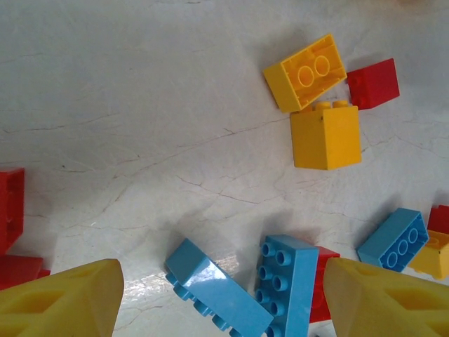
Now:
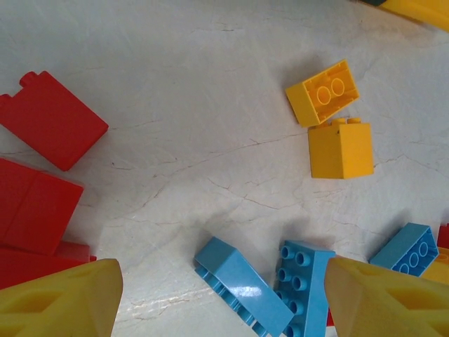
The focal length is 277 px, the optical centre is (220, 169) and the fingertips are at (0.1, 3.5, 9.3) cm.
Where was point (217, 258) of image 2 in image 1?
[188, 264]
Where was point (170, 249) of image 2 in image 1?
[138, 255]
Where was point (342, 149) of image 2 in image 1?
[326, 138]
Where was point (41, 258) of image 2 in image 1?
out of view
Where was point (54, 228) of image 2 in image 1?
out of view
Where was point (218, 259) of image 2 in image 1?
[189, 266]
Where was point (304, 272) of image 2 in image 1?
[285, 271]
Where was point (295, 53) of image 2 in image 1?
[274, 27]
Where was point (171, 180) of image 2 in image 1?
[134, 181]
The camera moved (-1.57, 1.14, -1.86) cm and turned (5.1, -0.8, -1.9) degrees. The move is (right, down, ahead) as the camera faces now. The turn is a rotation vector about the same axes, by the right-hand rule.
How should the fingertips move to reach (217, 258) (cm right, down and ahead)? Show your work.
In image 1: (188, 264)
Lens distortion: small
With the camera's turn undone = (188, 264) rotated by (-5.1, 0.8, 1.9) degrees = (187, 291)
Shift in y = 291 - 258 = 33 px
Pixels from centre = 291 - 169 = 122 px
Depth = (focal length · move down - pixels from centre · move ahead) / shift = (277 · 1.14 - 122 · (-1.86)) / 33 = (315.78 - (-226.92)) / 33 = 542.7 / 33 = 16.4 cm
Right of the camera = (x - centre x) · depth / focal length = (217 - 220) · 16.4 / 277 = -0.2 cm
Down from the camera = (y - centre y) · depth / focal length = (258 - 169) · 16.4 / 277 = 5.3 cm
From the fingertips = (right, down, depth) - fingertips = (-0.2, 5.3, 16.4) - (0.1, 3.5, 9.3) = (-0.3, 1.8, 7.1) cm
Between the fingers? no
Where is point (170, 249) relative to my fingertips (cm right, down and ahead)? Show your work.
In image 1: (138, 255)
Lens distortion: small
With the camera's turn undone = (138, 255) rotated by (-5.1, 0.8, 1.9) degrees = (136, 280)
Shift in x = 136 - 170 = -34 px
Pixels from centre = 136 - 220 = -84 px
Depth = (focal length · move right - pixels from centre · move ahead) / shift = (277 · (-1.57) - (-84) · (-1.86)) / (-34) = (-434.89 - 156.24) / (-34) = -591.13 / (-34) = 17.4 cm
Right of the camera = (x - centre x) · depth / focal length = (170 - 220) · 17.4 / 277 = -3.1 cm
Down from the camera = (y - centre y) · depth / focal length = (249 - 169) · 17.4 / 277 = 5.0 cm
From the fingertips = (right, down, depth) - fingertips = (-3.1, 5.0, 17.4) - (0.1, 3.5, 9.3) = (-3.2, 1.5, 8.1) cm
Between the fingers? no
